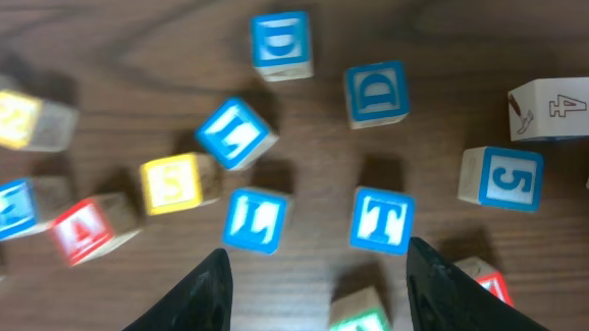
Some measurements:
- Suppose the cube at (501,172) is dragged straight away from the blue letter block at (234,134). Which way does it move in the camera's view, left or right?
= right
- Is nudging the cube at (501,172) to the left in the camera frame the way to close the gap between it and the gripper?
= yes
